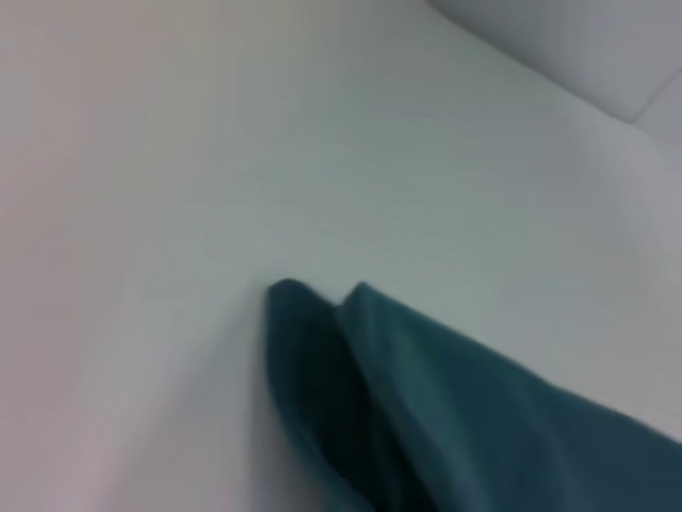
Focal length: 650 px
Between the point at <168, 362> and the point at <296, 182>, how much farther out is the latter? 14.7 centimetres.
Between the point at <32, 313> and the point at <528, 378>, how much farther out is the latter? 12.7 centimetres.
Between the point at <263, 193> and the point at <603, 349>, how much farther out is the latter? 7.9 centimetres.
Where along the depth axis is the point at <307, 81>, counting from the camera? 53.4 centimetres.
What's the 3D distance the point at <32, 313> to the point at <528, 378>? 26.7 centimetres.
